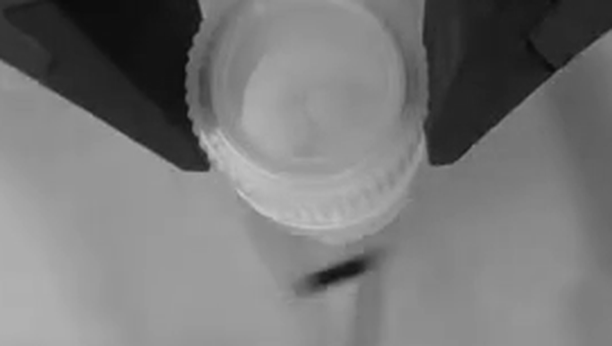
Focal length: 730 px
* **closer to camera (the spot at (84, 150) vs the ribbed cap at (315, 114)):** ribbed cap at (315, 114)
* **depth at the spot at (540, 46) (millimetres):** 69
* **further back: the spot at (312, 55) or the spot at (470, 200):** spot at (470, 200)
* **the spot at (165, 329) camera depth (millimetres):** 273
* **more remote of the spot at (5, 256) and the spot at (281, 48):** spot at (5, 256)
